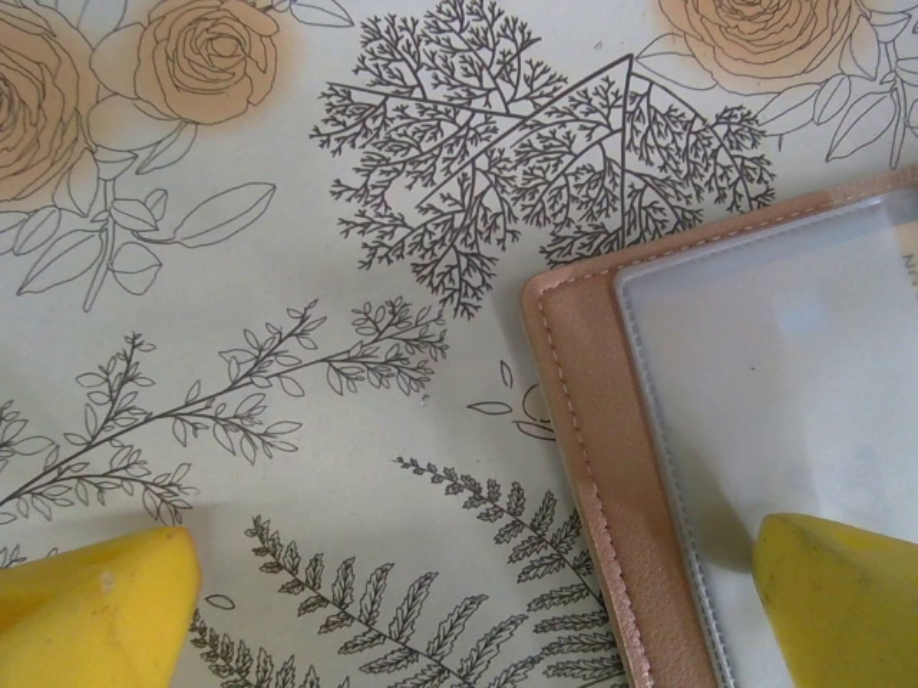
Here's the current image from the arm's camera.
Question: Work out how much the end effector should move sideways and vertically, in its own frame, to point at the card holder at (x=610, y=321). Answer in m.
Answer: right by 0.025 m / up by 0.031 m

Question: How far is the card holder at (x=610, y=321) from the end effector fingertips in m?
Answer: 0.046 m

